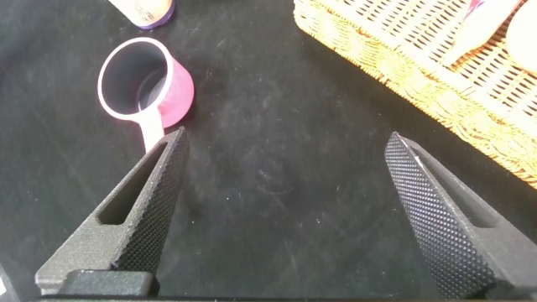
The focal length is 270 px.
For my lab report, what is the width of the small pink saucepan near <144, 85>? Measure in cm. No need to be exact. Leave out the unit.
Answer: 10
Estimate the distance between the camera and the small pink saucepan near <144, 85>. Measure in cm. No need to be exact. Leave out the unit.
Answer: 34
